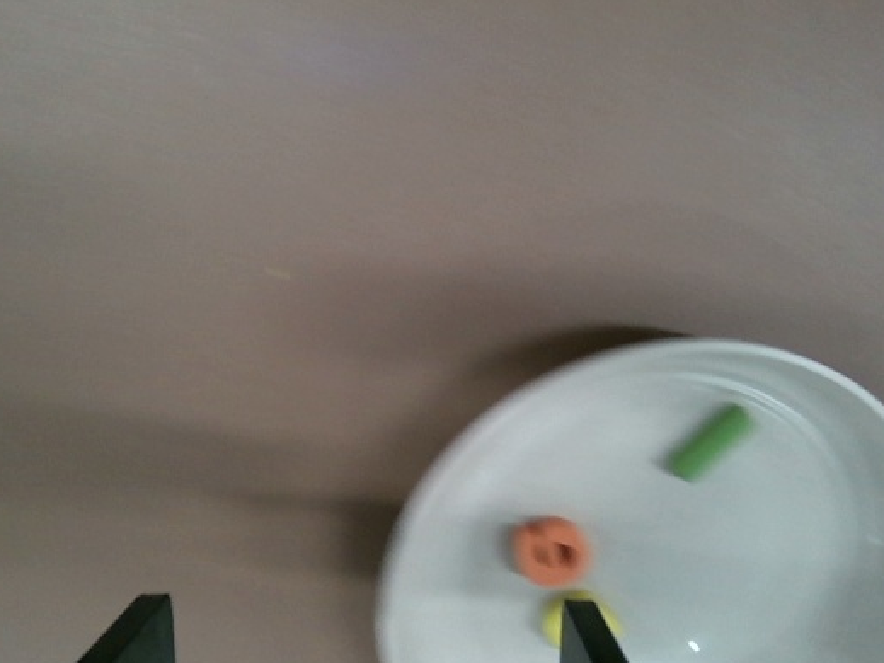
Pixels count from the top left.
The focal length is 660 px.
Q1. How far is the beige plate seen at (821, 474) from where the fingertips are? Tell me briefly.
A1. I'd put it at 17.5 centimeters.

